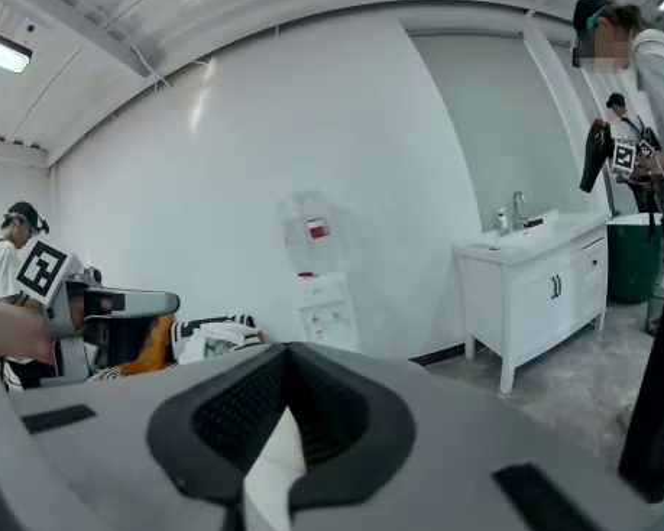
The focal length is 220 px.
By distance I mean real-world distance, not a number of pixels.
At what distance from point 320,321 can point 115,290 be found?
3.356 feet

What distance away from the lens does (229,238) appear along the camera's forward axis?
1.360 meters

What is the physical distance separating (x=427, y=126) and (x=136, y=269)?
2473 mm

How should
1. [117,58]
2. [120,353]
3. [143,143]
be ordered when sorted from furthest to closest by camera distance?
1. [143,143]
2. [117,58]
3. [120,353]

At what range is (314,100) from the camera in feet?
3.951

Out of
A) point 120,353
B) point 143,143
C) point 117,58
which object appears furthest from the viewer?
point 143,143

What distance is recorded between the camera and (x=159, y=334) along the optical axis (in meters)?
1.313

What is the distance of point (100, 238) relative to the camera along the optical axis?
1.357m

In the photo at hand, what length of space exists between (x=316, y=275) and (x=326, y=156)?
74.5cm

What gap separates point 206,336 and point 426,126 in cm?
190.9

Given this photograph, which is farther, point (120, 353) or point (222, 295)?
point (222, 295)

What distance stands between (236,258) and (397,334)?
119.8cm

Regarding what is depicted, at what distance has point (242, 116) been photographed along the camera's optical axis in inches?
47.87

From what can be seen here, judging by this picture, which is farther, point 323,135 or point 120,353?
point 323,135

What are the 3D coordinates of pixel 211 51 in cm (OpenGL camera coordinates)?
(-83.2, 157.3, -99.9)

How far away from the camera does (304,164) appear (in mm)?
1281

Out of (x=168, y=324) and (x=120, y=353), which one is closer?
(x=120, y=353)

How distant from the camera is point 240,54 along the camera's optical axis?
1118mm

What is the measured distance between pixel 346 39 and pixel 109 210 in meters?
2.465

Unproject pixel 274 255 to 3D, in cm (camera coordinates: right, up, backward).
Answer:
(-37.1, 6.0, -137.9)

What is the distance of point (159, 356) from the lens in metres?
1.262

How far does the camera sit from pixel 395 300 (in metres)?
1.438

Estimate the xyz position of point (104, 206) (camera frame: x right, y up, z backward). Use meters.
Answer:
(-2.049, 0.477, -1.305)
